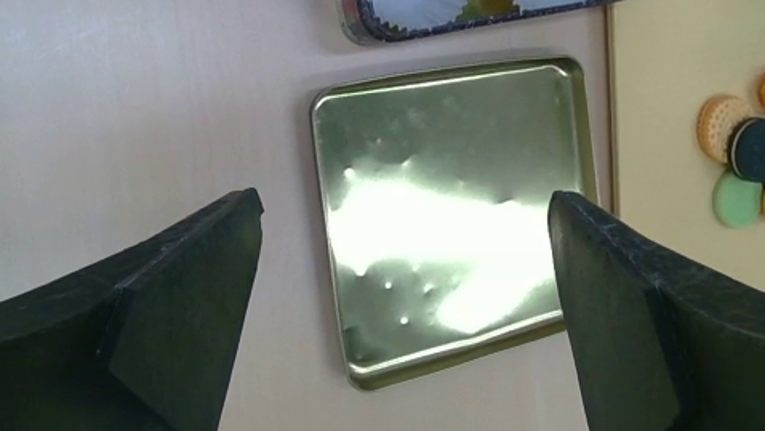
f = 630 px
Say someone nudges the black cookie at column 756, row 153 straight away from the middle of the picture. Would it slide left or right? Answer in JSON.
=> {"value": "right"}
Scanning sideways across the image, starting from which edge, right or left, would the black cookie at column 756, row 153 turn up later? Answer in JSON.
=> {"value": "left"}
